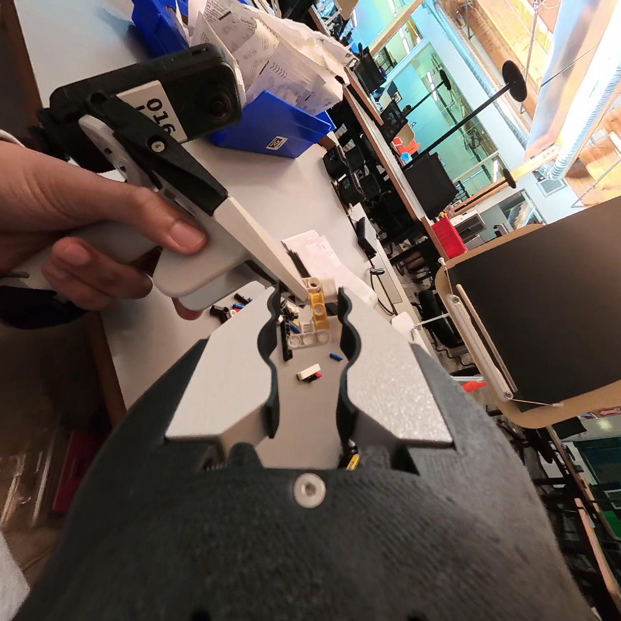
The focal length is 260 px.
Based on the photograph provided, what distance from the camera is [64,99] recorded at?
14.8 cm

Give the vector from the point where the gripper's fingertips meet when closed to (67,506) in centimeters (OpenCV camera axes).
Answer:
(-17.4, 15.4, 3.4)

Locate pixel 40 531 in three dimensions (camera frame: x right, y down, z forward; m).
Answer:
(-0.176, 0.144, 0.170)

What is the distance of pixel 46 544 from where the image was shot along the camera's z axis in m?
0.170

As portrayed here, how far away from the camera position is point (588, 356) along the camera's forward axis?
0.448 meters

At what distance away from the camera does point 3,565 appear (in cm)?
12.6

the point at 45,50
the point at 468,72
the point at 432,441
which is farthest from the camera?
the point at 468,72

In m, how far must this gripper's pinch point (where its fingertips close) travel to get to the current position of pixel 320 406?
0.194

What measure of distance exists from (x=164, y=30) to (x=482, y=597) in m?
0.513

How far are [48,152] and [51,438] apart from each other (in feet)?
0.637

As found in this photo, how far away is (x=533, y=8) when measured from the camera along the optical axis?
378.4cm

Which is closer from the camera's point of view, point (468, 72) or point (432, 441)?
point (432, 441)

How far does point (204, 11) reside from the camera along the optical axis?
326mm

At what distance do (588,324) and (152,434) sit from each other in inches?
25.90

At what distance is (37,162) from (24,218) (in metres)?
0.026

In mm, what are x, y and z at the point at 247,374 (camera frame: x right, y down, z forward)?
(-19, 20, 80)

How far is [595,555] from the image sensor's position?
1544 millimetres

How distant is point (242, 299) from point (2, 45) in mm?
518

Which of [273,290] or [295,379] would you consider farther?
[295,379]

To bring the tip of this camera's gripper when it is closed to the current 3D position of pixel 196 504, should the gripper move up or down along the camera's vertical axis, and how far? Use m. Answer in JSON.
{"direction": "down", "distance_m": 0.050}

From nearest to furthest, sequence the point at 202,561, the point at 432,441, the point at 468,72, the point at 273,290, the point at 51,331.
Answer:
the point at 202,561
the point at 432,441
the point at 273,290
the point at 51,331
the point at 468,72

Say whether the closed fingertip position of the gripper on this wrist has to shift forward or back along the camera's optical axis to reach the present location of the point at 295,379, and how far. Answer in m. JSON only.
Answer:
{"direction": "forward", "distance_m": 0.137}

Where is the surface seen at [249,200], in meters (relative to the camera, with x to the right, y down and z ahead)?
(-0.088, -0.158, 0.376)

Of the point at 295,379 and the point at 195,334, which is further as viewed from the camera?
the point at 295,379

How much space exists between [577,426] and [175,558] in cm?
569.1

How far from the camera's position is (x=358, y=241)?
2.153 feet

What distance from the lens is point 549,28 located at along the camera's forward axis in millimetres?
3852
